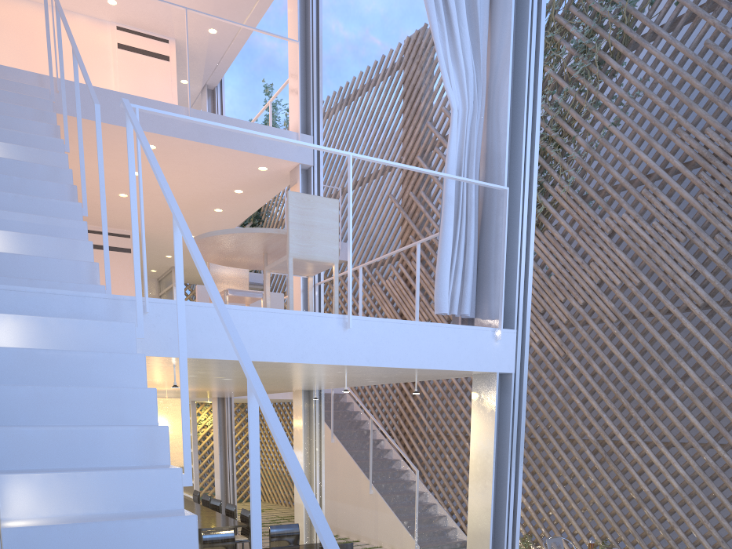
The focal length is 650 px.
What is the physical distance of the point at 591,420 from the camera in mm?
4219

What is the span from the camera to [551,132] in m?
4.96

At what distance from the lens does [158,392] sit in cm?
465

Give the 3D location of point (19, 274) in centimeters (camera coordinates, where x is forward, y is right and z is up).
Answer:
(227, -114, 0)

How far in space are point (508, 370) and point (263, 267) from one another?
1.21 metres

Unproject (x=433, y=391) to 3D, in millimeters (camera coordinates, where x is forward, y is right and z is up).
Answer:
(5498, 571, -927)

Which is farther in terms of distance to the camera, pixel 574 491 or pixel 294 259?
pixel 574 491

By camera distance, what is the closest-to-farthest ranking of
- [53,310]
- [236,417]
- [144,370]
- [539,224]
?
[144,370] < [53,310] < [539,224] < [236,417]

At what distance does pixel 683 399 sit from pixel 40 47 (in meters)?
4.73

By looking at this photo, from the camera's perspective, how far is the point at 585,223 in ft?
15.1

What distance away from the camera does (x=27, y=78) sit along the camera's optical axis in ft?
12.3

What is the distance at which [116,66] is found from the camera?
537 centimetres

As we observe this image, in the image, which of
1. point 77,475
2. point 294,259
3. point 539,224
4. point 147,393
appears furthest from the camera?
point 539,224

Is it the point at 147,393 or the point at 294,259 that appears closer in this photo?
the point at 147,393

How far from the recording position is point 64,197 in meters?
2.83

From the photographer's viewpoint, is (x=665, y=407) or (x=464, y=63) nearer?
(x=464, y=63)

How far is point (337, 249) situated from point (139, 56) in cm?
359

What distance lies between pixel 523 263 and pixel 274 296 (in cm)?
159

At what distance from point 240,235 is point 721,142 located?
9.01ft

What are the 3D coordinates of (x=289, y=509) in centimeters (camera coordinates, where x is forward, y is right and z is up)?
(709, -88, -256)

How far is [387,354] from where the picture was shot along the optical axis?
2.34m

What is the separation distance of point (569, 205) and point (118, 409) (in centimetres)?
378

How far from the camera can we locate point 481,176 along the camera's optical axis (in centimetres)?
285
